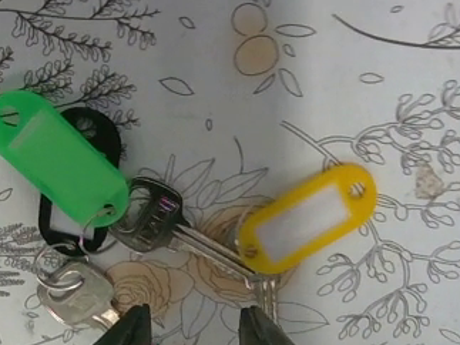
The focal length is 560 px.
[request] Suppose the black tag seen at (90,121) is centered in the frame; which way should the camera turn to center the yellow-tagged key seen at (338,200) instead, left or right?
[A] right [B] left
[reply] [A] right
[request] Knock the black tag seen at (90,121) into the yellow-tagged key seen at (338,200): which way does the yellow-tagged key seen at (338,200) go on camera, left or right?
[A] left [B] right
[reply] [B] right
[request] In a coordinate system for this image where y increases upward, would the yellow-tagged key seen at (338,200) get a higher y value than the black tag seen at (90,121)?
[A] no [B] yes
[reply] [A] no
